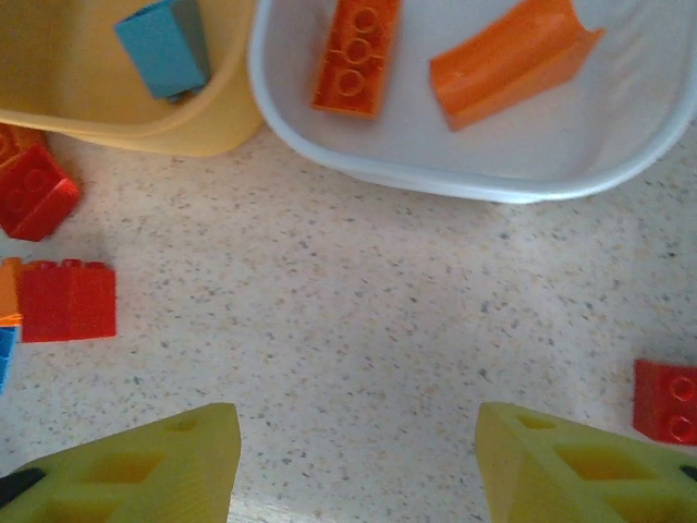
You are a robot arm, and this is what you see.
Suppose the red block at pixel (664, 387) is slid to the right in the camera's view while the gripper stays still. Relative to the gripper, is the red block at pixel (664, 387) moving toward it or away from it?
away from it

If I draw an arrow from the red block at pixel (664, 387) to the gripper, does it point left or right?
left

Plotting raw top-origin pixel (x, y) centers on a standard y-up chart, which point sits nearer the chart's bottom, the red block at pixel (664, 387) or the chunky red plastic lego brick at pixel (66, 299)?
the chunky red plastic lego brick

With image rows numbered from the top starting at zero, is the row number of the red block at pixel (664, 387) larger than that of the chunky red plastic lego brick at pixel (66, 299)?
yes

